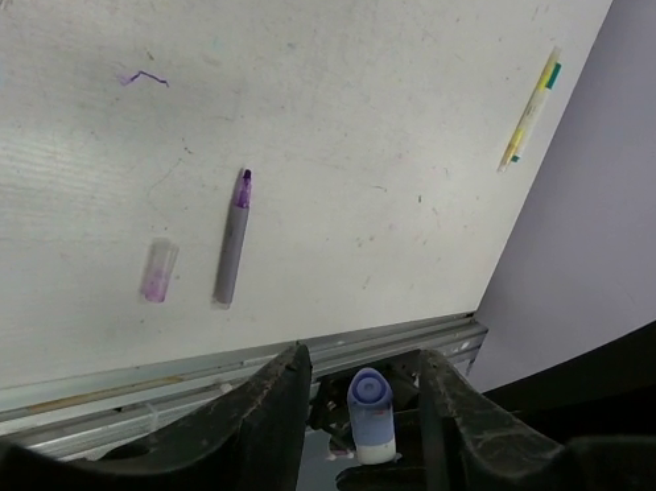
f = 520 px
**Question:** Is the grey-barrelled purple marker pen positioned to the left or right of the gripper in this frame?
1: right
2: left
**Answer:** 2

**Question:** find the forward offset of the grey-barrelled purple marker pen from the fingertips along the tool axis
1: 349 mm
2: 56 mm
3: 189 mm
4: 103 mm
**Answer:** 3

